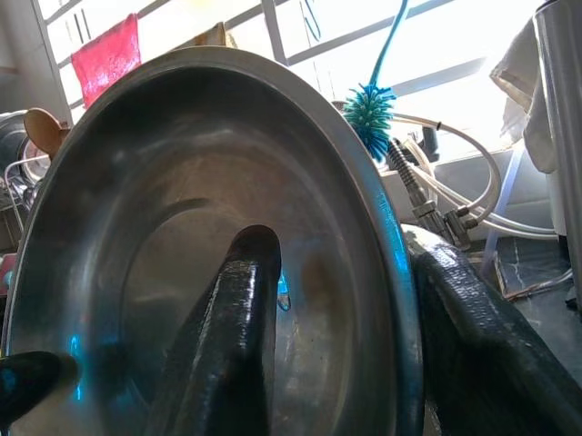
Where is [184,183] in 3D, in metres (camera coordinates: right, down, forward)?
(-0.047, -0.012, 0.155)

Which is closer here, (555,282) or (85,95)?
(555,282)

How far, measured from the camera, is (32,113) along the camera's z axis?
2.166ft

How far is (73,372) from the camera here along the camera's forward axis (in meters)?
0.17

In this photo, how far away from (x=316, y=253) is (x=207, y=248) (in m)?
0.06

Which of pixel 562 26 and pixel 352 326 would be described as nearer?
pixel 352 326

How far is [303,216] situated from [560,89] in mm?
256

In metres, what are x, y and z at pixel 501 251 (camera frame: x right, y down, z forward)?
(0.270, 0.051, 0.461)

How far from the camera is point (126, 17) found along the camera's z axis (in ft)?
2.55

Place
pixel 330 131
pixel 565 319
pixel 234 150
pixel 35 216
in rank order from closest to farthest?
pixel 330 131 < pixel 234 150 < pixel 35 216 < pixel 565 319

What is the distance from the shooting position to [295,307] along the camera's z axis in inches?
4.73

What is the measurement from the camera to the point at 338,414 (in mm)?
101

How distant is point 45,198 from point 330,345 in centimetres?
15.1

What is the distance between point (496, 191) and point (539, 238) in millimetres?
93

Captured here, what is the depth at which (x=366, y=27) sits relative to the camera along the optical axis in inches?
22.14

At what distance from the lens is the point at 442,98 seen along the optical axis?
1.806ft

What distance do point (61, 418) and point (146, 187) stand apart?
0.11 metres

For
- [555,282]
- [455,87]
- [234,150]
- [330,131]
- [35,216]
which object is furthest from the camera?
[455,87]

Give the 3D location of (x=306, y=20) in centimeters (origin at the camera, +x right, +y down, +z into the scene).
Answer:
(2.6, -33.5, 62.6)

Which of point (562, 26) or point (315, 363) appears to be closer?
point (315, 363)

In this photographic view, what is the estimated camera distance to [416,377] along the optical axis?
6.6 centimetres

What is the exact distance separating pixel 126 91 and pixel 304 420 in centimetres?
13.0

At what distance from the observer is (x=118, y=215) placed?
17.8 centimetres
